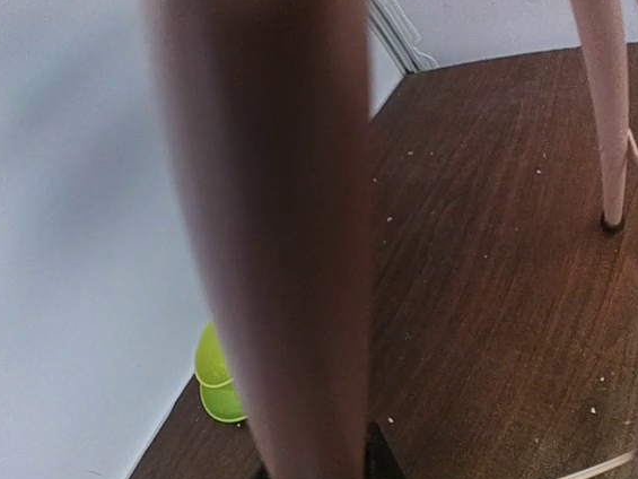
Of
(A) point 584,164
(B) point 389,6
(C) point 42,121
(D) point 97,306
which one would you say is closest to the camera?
(A) point 584,164

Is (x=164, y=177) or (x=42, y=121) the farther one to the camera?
(x=164, y=177)

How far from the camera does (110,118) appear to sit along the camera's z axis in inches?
15.92

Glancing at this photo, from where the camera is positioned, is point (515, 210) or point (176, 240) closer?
point (515, 210)

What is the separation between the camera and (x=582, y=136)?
1.024ft

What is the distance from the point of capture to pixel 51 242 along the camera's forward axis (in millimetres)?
379

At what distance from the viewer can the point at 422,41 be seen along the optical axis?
628 mm

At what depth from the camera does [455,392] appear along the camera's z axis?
253 mm

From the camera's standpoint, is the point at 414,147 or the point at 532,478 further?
the point at 414,147

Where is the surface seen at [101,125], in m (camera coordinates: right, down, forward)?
(-0.267, -0.139, 0.400)

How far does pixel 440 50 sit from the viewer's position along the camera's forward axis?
2.035 ft

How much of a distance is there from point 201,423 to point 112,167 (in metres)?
0.327

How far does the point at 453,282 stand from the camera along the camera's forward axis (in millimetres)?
318

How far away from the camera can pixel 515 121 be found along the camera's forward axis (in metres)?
0.389

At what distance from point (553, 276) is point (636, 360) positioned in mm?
96

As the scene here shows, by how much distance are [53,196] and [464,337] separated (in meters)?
0.460

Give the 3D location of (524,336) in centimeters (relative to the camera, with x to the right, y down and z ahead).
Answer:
(15.1, 7.1, 24.5)

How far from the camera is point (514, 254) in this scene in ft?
0.961

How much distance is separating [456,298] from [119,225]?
0.391m

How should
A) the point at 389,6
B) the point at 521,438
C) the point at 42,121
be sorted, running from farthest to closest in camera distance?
the point at 389,6
the point at 42,121
the point at 521,438

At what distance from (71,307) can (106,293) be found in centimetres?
5.0

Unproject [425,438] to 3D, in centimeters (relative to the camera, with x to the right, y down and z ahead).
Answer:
(7.7, 14.5, 24.4)

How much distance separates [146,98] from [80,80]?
0.090m
